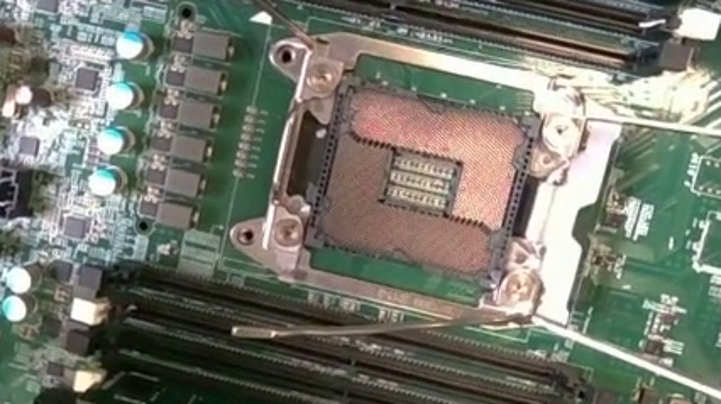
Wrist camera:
Looking at the picture, what's the actual width of the bare processor socket at (413, 181), in centimeters? Reply in plain English. Answer: Maybe 5.7 cm.
From where this photo was taken, how far away is the bare processor socket at (413, 181), in centimeters? Reply in plain English. Answer: It's 20.0 cm away.
